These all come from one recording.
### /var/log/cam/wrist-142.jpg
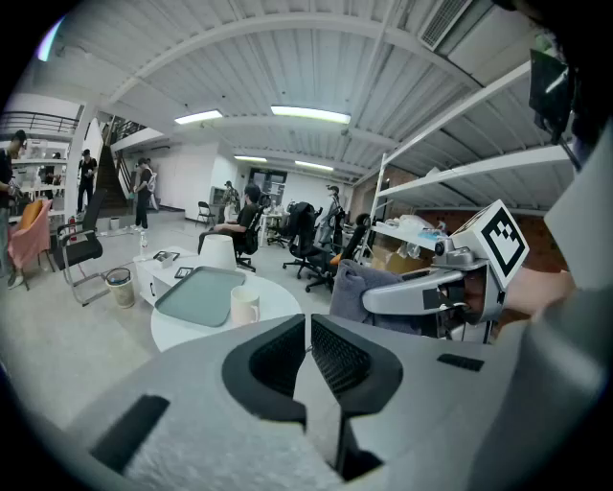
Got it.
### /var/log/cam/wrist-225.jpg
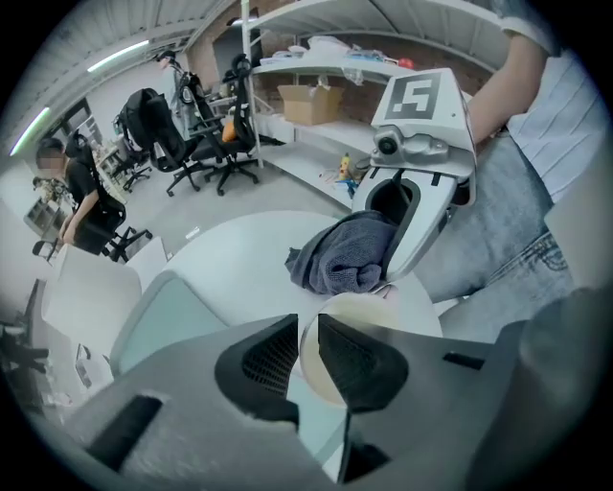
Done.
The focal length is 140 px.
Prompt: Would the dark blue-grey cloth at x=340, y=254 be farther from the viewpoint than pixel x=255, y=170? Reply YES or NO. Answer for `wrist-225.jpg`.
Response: NO

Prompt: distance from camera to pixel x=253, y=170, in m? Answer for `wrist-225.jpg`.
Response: ~1.46 meters

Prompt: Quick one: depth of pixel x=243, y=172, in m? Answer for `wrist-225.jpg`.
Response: ~1.29 meters

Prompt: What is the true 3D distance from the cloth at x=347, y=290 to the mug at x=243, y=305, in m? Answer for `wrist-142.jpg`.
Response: ~0.32 meters

